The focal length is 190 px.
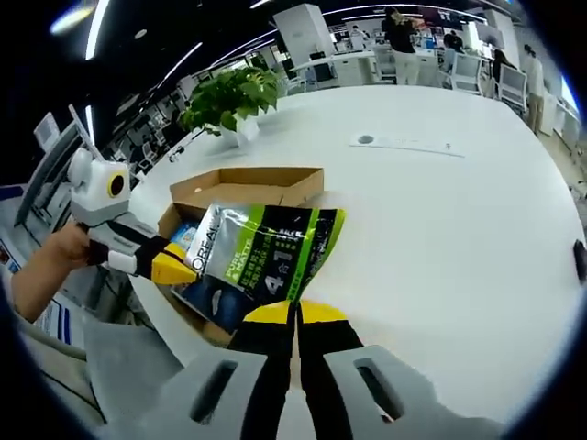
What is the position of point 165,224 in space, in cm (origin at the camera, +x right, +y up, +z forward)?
(-28.8, -1.7, 36.3)

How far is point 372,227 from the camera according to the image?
0.275 meters

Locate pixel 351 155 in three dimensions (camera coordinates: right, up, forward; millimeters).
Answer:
(128, 138, 406)

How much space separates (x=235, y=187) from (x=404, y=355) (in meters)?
0.447

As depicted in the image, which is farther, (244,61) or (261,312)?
(244,61)

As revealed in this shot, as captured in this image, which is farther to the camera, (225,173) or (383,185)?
(225,173)

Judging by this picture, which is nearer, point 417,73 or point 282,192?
point 282,192

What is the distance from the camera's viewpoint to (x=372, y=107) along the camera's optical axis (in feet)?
1.802

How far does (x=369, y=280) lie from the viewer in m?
0.228

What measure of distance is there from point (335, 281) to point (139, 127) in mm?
6926

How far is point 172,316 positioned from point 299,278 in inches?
12.87

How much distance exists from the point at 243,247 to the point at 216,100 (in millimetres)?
551

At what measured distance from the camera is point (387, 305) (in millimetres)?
197

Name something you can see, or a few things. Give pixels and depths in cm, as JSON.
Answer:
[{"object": "pouch", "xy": [260, 257], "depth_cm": 15.2}, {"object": "round port", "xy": [367, 138], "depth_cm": 43.1}, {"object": "box", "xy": [243, 182], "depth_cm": 44.4}, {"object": "large white table", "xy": [440, 230], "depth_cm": 22.6}, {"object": "potted plant", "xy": [226, 96], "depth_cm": 50.1}]

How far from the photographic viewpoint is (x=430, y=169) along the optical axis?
11.89 inches

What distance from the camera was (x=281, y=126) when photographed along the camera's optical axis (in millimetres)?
666

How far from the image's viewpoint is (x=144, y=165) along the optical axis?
3.793m

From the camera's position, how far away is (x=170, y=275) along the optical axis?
0.511 ft
